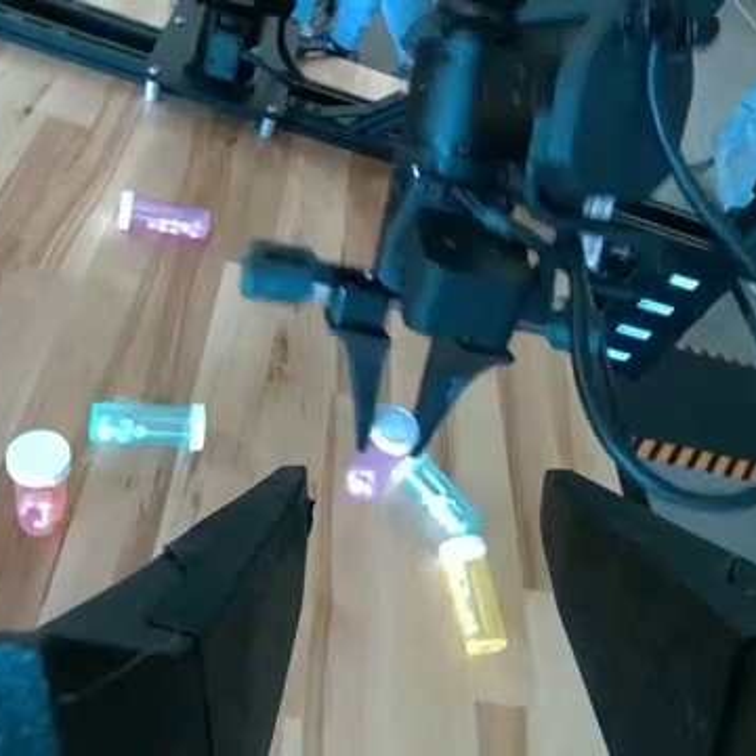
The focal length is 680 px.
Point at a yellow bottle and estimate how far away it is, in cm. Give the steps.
Pixel: (463, 549)
Edges: (458, 536), (485, 653)
Apparent span = sqrt((485 - 458)^2 + (653 - 536)^2) = 120 px
Real span ≈ 6.8 cm
Depth = focal length * real span / apparent span = 680 * 6.8 / 120 = 38.5 cm
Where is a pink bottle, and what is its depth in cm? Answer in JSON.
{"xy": [38, 458], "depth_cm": 30.6}
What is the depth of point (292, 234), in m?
0.561
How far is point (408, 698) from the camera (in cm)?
35.8
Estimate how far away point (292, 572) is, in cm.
9.0
